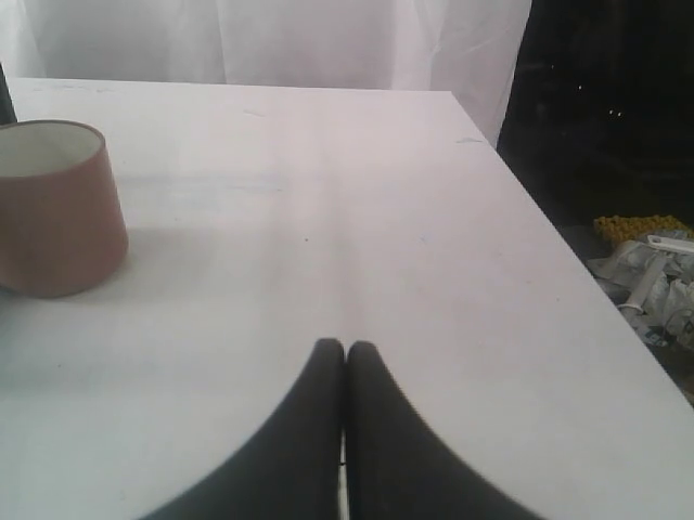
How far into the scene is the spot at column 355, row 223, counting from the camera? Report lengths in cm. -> about 43.8 centimeters
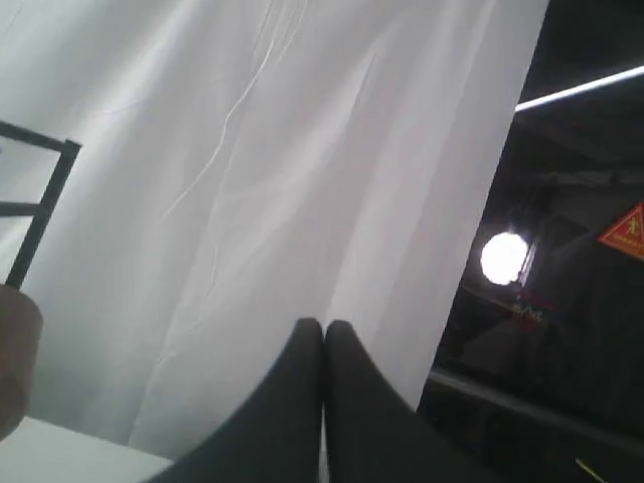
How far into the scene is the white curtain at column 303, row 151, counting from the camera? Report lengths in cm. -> about 69.6 centimeters
